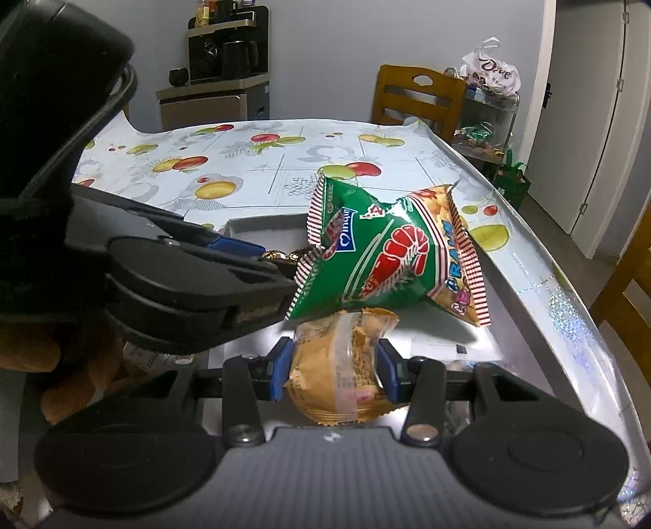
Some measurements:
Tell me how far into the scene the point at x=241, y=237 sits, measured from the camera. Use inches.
9.2 inches.

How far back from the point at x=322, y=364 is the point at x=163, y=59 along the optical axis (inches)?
39.3 inches.

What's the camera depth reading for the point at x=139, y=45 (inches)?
40.7 inches.

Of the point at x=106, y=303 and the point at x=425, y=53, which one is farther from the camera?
The point at x=425, y=53.

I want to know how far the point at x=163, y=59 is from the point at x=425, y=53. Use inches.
51.7 inches.

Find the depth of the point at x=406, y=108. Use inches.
46.9 inches.

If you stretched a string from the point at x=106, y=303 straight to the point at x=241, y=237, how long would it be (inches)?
6.9 inches.

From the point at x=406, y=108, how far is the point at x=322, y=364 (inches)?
53.7 inches.

